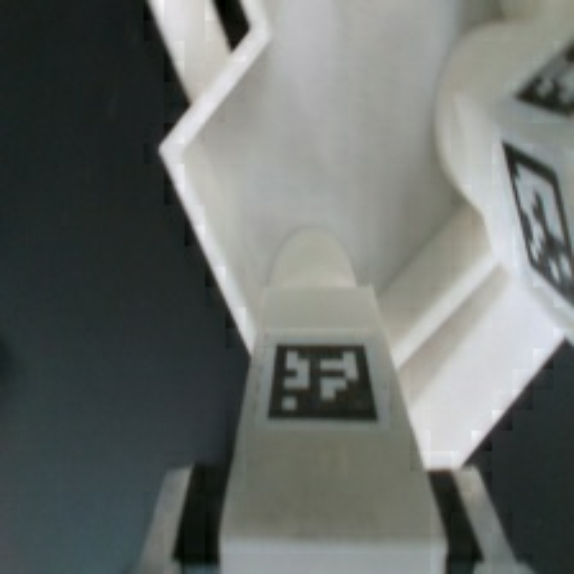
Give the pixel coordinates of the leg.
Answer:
(324, 360)

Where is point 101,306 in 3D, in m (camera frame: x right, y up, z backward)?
(-0.070, -0.005, -0.149)

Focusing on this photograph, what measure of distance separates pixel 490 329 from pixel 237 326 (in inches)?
3.45

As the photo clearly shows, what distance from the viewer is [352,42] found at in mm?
134

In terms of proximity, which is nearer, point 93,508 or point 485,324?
point 485,324

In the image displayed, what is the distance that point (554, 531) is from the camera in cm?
17.1

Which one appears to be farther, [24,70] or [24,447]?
[24,447]

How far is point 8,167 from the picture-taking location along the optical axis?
0.14m

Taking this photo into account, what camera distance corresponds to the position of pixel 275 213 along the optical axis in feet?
0.47

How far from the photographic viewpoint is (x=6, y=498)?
0.537 feet

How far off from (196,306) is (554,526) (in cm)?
15.7

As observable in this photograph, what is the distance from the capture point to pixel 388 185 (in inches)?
5.64

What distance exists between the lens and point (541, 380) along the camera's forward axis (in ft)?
0.52

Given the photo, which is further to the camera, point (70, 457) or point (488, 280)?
point (70, 457)

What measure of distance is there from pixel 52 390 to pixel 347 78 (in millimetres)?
128

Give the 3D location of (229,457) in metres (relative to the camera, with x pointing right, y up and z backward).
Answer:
(-0.025, -0.039, -0.162)

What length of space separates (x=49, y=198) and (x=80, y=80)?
0.087 ft

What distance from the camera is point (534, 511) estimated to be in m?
0.17
